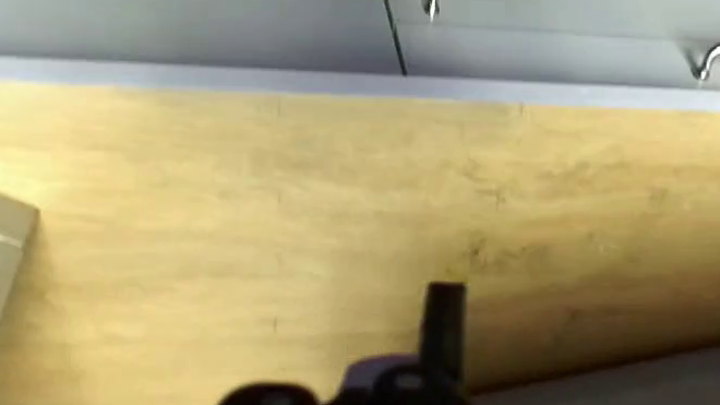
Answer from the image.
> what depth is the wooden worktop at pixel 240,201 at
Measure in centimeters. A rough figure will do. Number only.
54
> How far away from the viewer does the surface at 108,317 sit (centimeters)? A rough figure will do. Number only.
58
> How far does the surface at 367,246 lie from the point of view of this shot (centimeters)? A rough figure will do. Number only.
57
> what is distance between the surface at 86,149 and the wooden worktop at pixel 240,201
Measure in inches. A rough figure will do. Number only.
4
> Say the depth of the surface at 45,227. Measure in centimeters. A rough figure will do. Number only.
53
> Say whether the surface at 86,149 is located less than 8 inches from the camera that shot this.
No
